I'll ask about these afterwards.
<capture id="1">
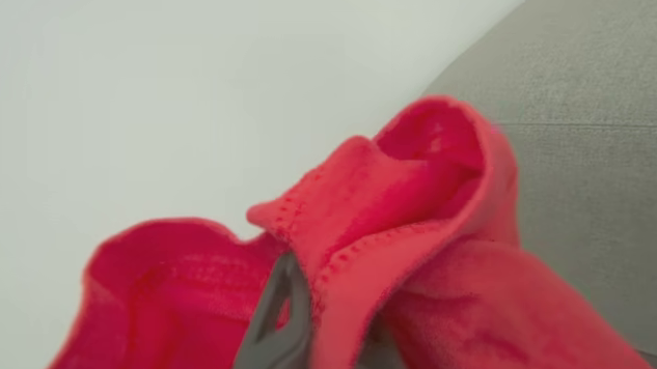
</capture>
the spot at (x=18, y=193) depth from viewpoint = 360 millimetres
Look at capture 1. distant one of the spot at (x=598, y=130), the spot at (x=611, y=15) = the spot at (x=611, y=15)
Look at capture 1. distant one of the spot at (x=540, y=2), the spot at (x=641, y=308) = the spot at (x=540, y=2)
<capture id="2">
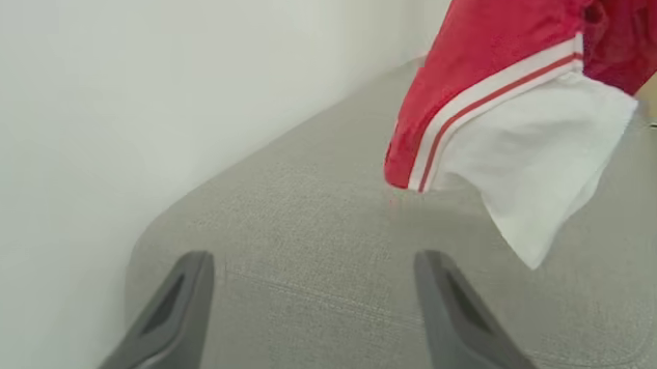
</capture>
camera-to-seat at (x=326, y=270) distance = 448 millimetres
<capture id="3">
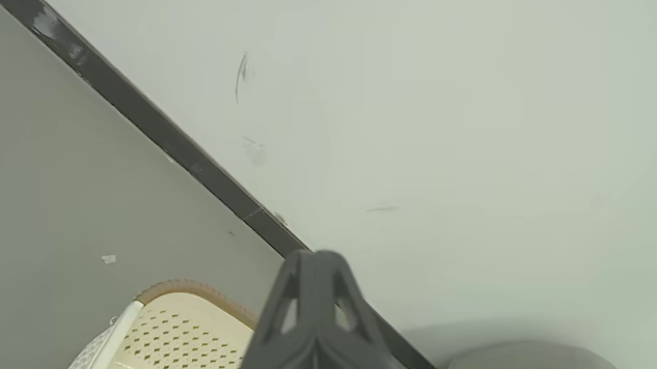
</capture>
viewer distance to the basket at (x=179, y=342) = 508 millimetres
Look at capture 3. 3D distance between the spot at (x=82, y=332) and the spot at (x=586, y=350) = 640 millimetres
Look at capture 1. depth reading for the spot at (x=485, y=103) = 473 millimetres
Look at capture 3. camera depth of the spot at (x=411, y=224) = 700 millimetres
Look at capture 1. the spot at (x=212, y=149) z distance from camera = 458 millimetres
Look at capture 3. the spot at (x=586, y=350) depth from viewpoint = 697 millimetres
